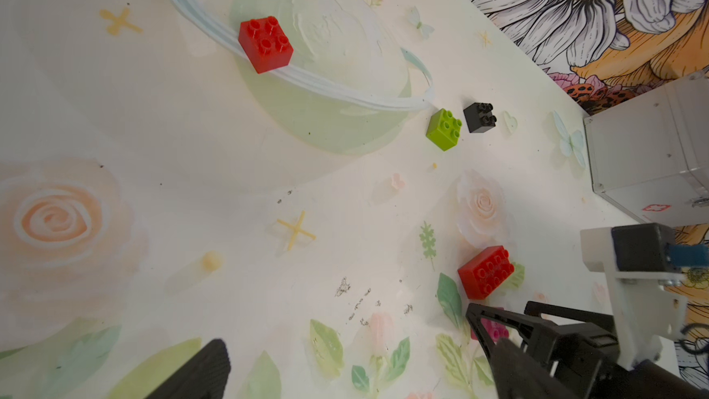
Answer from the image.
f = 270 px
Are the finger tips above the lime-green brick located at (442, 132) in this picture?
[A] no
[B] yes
A
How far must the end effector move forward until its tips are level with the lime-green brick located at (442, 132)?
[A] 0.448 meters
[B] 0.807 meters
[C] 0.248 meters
C
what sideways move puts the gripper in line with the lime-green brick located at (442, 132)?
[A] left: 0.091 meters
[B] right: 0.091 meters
B
